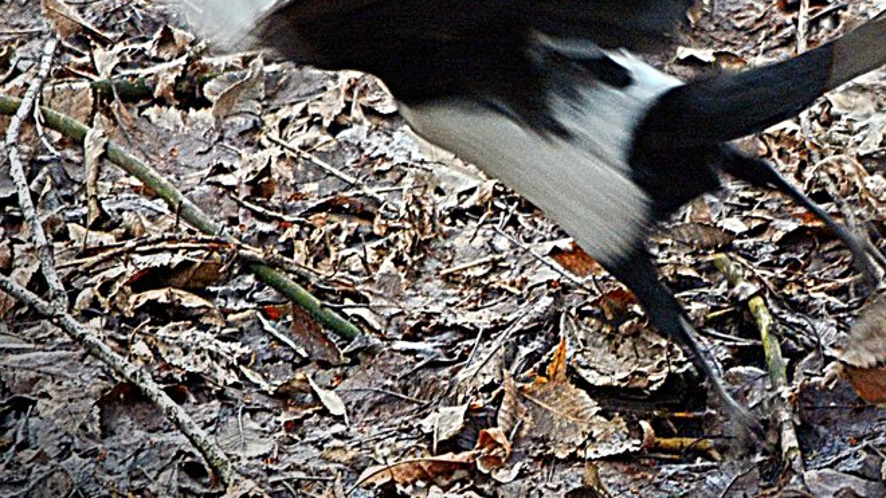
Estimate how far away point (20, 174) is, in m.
5.610
